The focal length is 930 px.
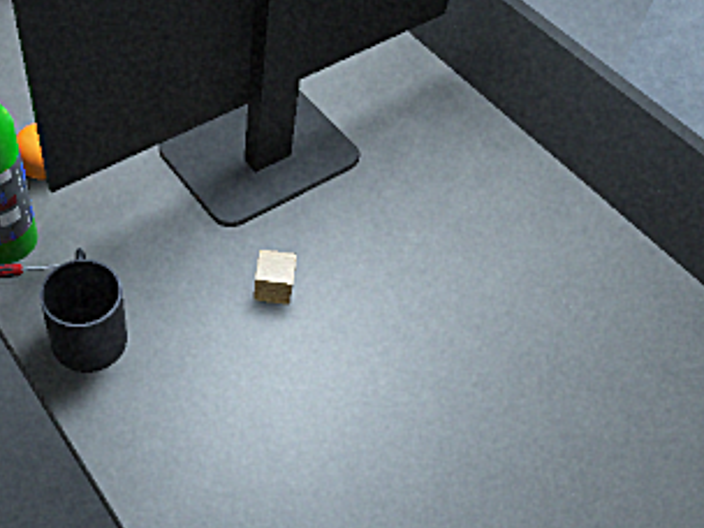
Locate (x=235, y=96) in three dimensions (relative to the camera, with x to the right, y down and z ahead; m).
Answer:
(-0.135, -0.194, 1.062)

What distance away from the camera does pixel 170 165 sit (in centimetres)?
114.7

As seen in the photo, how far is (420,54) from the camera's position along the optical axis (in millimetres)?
1339

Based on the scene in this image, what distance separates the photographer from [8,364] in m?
1.991

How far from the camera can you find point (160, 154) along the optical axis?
115.6 centimetres

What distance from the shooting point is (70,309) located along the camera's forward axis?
39.35 inches

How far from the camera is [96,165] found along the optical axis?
988 millimetres

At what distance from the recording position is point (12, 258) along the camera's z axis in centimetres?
103.1

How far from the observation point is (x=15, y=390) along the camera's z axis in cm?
195.8

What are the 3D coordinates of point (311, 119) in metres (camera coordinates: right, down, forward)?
(-0.054, -0.191, 1.222)

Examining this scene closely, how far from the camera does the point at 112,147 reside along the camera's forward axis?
984 millimetres
